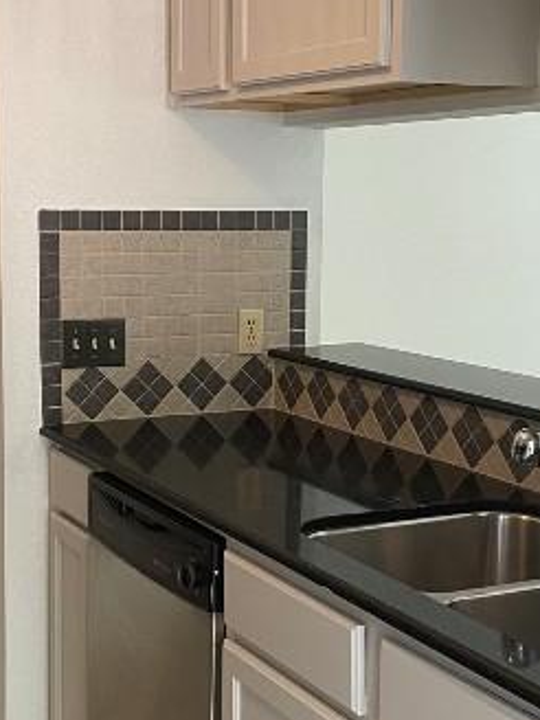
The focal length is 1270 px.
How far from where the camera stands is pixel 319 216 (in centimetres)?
328

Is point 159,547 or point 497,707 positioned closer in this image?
point 497,707

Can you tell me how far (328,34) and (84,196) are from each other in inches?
31.7

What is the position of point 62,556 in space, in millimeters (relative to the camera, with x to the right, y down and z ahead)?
(-479, 453, 2901)

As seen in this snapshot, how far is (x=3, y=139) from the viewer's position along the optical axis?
281 cm

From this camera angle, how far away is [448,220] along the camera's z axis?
3.26m

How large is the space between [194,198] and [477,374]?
2.64 ft

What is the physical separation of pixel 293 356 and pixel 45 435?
653mm

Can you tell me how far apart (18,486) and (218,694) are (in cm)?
93

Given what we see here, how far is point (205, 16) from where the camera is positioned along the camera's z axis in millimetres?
2820

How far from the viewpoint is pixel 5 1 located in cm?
278

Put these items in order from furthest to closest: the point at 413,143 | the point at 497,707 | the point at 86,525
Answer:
the point at 413,143 > the point at 86,525 > the point at 497,707

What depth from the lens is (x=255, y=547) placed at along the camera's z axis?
80.3 inches

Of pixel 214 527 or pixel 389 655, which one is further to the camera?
pixel 214 527

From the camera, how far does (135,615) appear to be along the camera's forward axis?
246 centimetres

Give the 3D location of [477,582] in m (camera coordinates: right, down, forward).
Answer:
(0.37, 0.40, 2.30)

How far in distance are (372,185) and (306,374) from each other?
542 millimetres

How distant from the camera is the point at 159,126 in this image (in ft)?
9.87

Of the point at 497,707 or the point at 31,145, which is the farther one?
the point at 31,145

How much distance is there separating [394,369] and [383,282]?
0.50 m

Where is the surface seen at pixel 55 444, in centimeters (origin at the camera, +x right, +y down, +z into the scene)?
(-49, 19, 286)

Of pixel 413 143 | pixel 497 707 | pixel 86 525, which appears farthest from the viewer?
pixel 413 143

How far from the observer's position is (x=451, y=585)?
7.46 ft
